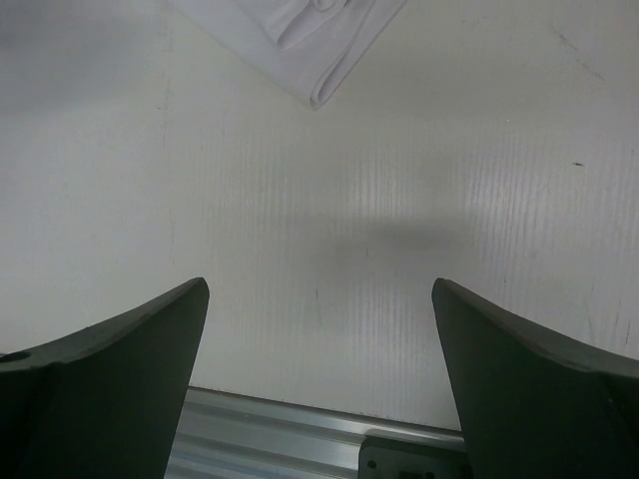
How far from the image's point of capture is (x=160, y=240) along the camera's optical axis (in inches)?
12.41

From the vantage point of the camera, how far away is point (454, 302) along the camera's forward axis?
127 millimetres

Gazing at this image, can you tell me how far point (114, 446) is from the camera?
0.084 metres

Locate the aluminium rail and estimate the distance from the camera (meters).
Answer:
(280, 439), 0.301 meters

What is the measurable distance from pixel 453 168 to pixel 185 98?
20.6cm

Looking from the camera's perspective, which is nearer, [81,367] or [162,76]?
[81,367]

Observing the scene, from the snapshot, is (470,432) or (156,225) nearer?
(470,432)

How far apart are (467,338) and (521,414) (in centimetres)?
3.2

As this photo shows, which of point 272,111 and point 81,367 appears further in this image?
point 272,111

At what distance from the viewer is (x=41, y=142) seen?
0.342 metres

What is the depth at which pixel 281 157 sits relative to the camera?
0.280m

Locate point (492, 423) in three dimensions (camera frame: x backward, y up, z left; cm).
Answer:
(-9.8, -4.7, -4.4)

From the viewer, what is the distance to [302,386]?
0.957 ft

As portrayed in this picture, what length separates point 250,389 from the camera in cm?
30.4

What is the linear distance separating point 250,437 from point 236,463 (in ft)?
0.098

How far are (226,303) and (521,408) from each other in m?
0.249

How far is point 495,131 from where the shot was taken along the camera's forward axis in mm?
240

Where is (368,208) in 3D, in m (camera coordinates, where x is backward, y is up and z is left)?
(-0.266, 0.022, -0.033)
